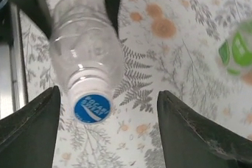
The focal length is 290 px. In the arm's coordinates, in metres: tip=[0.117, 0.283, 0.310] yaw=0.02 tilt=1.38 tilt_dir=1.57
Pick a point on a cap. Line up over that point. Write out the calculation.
Cap: pixel (92, 108)
Going straight down, the gripper lands at: (103, 124)
Error right in the picture ~ -0.008 m
Error up in the picture ~ 0.008 m
Picture right, in the arm's axes = (cos(yaw), sin(yaw)) = (cos(0.02), sin(0.02)) = (1.000, 0.020)
Picture up, in the arm's axes = (-sin(yaw), cos(yaw)) = (-0.020, 1.000)
Move = error right * picture right + error up * picture up = -0.008 * (1.000, 0.020) + 0.008 * (-0.020, 1.000) = (-0.008, 0.008) m
New position = tip + move = (0.117, 0.283) + (-0.008, 0.008) = (0.109, 0.291) m
Distance to move = sqrt((-0.008)**2 + 0.008**2) = 0.011 m
Lined up before the move (within 0.02 m)? 0.011 < 0.02, so yes
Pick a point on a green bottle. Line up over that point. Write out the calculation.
Green bottle: pixel (250, 40)
Going straight down, the gripper lands at: (103, 124)
Error right in the picture ~ 0.213 m
Error up in the picture ~ 0.166 m
Picture right, in the arm's axes = (cos(yaw), sin(yaw)) = (cos(0.02), sin(0.02)) = (1.000, 0.020)
Picture up, in the arm's axes = (-sin(yaw), cos(yaw)) = (-0.020, 1.000)
Move = error right * picture right + error up * picture up = 0.213 * (1.000, 0.020) + 0.166 * (-0.020, 1.000) = (0.210, 0.170) m
New position = tip + move = (0.117, 0.283) + (0.210, 0.170) = (0.327, 0.453) m
Distance to move = sqrt(0.210**2 + 0.170**2) = 0.270 m
Lined up before the move (within 0.02 m)? 0.270 >= 0.02, so no
